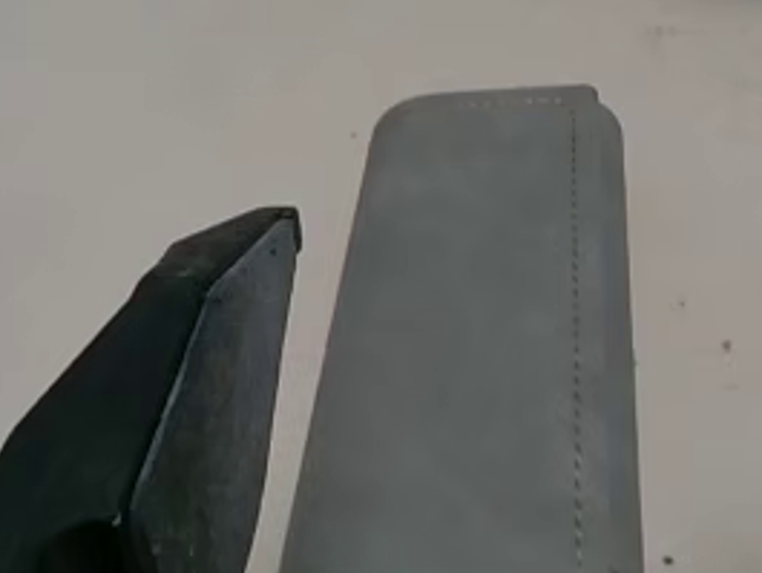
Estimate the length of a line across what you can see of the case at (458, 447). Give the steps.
Actual size ≈ 5.6 cm
Edges: (306, 447), (636, 447)
Size in pixels = 636 - 306 = 330 px
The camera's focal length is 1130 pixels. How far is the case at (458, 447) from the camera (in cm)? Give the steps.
Distance = focal length * actual size / size in pixels = 1130 * 5.6 / 330 = 19.2 cm
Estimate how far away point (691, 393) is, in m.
0.220
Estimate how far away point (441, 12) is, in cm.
34.1
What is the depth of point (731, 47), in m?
0.308
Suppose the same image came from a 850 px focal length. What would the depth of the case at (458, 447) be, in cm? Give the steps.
Distance = focal length * actual size / size in pixels = 850 * 5.6 / 330 = 14.4 cm
